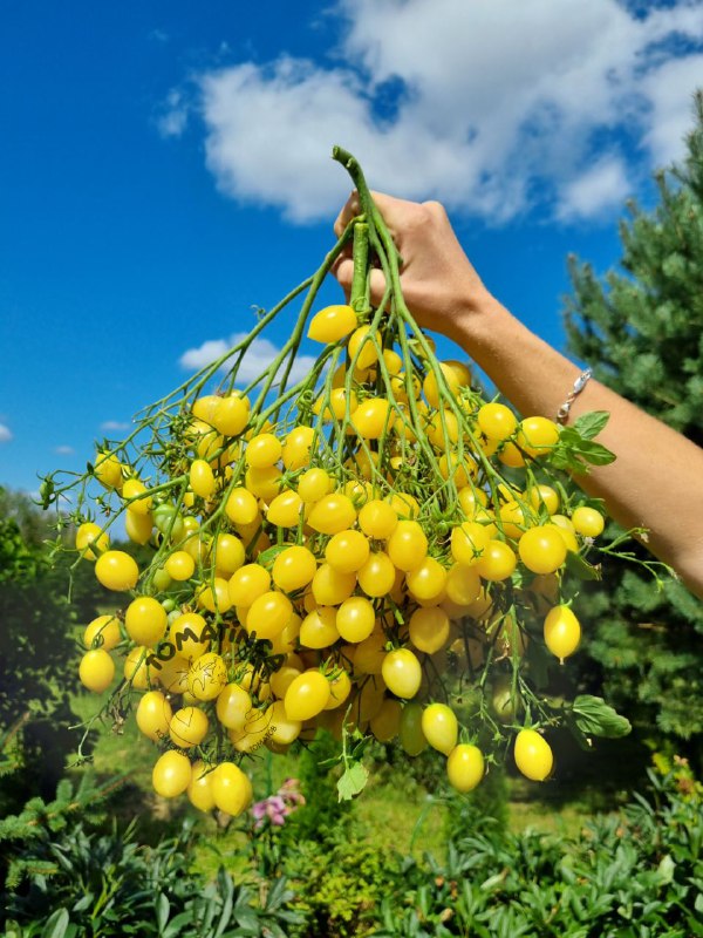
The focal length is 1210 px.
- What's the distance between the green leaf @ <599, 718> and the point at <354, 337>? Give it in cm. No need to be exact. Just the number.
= 28
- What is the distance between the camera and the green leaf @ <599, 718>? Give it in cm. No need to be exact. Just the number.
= 73
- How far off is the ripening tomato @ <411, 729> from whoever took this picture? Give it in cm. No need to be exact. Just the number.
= 75
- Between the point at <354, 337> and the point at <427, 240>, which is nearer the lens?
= point at <354, 337>
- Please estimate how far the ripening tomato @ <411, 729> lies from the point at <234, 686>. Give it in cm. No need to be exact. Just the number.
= 12
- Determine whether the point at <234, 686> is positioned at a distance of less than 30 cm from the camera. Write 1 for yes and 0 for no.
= 0
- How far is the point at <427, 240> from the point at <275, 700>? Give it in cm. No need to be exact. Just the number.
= 42
